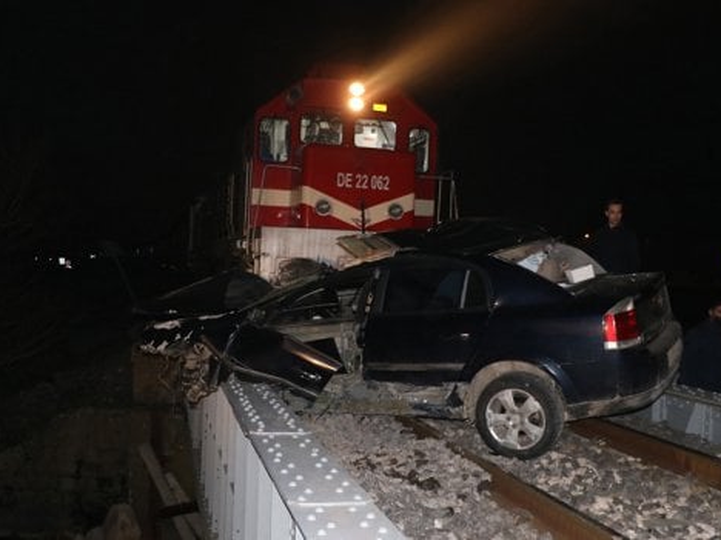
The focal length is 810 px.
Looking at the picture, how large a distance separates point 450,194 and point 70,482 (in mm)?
7625

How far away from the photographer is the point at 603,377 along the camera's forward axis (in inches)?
217

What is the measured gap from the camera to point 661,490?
527 centimetres

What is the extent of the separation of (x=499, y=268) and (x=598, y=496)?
177cm

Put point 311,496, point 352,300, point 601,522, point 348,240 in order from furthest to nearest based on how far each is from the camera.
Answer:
1. point 348,240
2. point 352,300
3. point 601,522
4. point 311,496

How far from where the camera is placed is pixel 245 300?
25.7 feet

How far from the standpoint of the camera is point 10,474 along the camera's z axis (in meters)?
13.5

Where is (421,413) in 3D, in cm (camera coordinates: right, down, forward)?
(46, 108, 611)

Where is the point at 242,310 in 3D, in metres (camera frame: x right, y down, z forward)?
(-0.95, 0.32, 6.64)

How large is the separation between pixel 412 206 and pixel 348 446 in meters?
5.60

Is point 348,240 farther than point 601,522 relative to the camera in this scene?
Yes

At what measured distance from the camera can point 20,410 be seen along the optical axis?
46.8 ft

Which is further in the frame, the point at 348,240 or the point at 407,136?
the point at 407,136

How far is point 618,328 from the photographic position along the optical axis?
548 centimetres

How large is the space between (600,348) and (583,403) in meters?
0.40

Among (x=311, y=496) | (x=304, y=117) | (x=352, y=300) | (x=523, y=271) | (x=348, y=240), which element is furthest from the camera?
(x=304, y=117)

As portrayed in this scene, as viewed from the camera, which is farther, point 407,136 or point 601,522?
point 407,136

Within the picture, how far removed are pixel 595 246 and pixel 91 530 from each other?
8765 mm

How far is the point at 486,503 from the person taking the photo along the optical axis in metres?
5.11

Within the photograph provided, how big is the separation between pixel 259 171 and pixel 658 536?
813cm

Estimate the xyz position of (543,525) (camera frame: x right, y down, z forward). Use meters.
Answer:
(1.09, 1.53, 4.81)

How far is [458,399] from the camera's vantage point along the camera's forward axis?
602cm

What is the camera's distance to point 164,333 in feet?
23.0
